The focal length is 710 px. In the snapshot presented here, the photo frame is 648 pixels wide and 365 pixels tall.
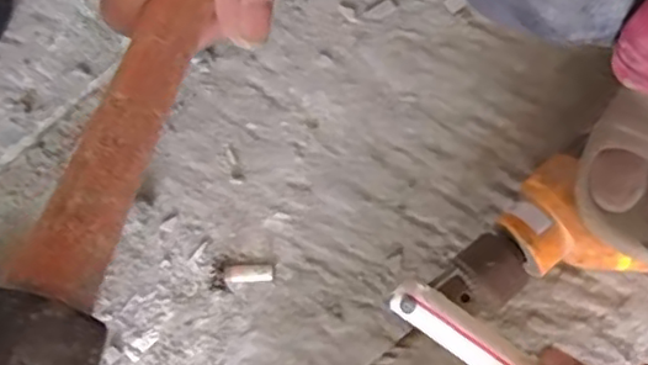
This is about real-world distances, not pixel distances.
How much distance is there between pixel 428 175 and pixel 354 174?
0.052 meters

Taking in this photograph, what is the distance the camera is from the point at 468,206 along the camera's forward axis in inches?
19.31

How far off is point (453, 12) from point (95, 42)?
26.3 centimetres

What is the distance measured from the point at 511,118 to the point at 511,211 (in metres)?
0.091

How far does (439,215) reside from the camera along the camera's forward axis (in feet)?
1.609

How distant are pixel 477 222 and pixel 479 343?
14.5cm

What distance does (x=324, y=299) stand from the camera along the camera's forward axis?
0.485m

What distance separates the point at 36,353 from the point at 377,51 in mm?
392

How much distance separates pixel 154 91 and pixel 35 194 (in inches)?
13.20

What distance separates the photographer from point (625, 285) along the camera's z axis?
0.474m

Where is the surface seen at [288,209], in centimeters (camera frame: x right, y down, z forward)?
(-2.3, 1.7, 49.6)

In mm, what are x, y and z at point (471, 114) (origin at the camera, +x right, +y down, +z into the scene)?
(108, -50, 505)

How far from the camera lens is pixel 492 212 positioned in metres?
0.489

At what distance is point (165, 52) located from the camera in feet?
0.656

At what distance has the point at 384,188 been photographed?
0.494 metres

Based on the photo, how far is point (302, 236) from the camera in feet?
1.617

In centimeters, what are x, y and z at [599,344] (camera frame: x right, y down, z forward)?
(18.2, 10.6, 46.6)

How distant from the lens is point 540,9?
295 millimetres
